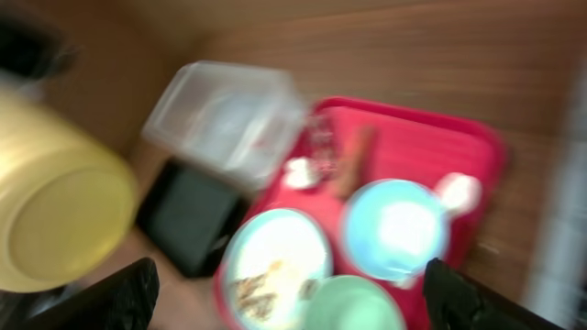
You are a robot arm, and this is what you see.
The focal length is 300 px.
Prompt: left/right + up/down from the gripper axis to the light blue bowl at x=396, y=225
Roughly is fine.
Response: Right by 13 cm, down by 16 cm.

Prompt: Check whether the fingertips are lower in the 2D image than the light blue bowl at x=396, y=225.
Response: Yes.

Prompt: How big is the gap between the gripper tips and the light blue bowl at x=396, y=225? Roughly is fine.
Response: 32 cm.

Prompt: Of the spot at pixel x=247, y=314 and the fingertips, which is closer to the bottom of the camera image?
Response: The spot at pixel x=247, y=314.

